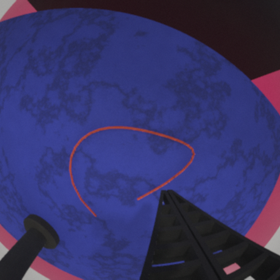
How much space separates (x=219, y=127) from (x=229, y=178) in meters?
0.091

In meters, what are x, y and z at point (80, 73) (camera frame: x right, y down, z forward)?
(-0.086, -0.095, 0.154)

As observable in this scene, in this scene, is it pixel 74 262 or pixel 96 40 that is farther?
pixel 74 262

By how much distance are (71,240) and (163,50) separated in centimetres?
37.4

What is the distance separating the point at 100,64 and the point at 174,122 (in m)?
0.130

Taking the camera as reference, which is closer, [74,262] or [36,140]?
[36,140]

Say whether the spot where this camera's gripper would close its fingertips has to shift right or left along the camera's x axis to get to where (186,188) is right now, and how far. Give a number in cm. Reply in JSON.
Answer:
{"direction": "right", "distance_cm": 4.4}

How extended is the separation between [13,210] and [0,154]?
14.1 centimetres

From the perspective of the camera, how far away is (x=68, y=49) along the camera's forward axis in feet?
0.489

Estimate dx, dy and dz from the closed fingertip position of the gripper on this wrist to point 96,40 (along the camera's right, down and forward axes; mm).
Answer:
(-90, -202, 39)

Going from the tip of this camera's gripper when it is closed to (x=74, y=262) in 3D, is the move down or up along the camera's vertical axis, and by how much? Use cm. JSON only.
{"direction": "down", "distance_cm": 25.5}

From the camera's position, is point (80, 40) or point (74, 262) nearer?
point (80, 40)

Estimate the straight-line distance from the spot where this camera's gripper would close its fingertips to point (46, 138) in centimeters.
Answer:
18.1

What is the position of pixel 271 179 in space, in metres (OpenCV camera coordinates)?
(0.311, 0.094, 0.182)

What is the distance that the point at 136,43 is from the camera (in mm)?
153

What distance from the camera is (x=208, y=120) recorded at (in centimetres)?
16.5

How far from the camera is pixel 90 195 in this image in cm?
17.0

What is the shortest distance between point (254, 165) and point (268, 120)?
0.100 m

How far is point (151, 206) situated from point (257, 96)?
273mm

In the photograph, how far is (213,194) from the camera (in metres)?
0.176

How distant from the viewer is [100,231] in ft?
0.580

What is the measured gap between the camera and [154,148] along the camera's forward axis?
0.547 ft

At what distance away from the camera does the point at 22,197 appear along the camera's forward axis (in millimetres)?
168

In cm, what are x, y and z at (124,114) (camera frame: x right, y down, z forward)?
(-2.0, -3.3, 16.2)

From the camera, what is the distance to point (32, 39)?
0.141m
